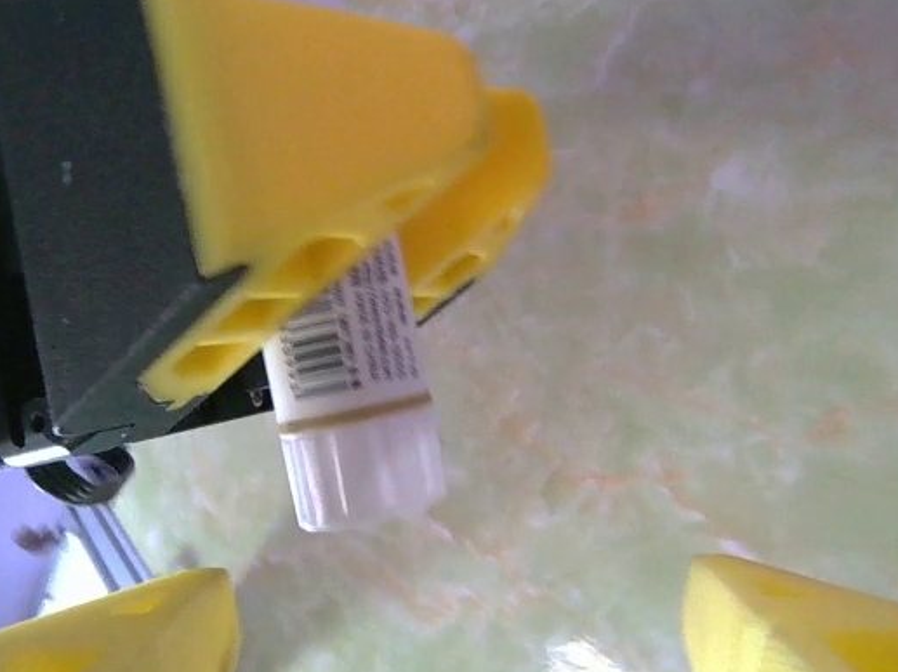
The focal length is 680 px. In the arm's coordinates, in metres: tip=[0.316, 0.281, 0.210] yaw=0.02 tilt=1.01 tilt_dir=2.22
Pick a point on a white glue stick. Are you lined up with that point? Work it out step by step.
White glue stick: pixel (349, 389)
Where the gripper would land if lowered straight down: (851, 562)
Offset right in the picture ≈ -0.008 m
Offset up in the picture ≈ 0.028 m
Picture right, in the arm's axes = (cos(yaw), sin(yaw)) = (cos(0.02), sin(0.02)) = (1.000, 0.020)
Picture up, in the arm's axes = (-sin(yaw), cos(yaw)) = (-0.020, 1.000)
Move = offset right × picture right + offset up × picture up = -0.008 × (1.000, 0.020) + 0.028 × (-0.020, 1.000) = (-0.009, 0.028) m
Target = tip + move = (0.316, 0.281) + (-0.009, 0.028) = (0.307, 0.309) m
Length of the move = √((-0.009)² + 0.028²) = 0.029 m
Lined up (within 0.02 m)? 0.029 ≥ 0.02, so no
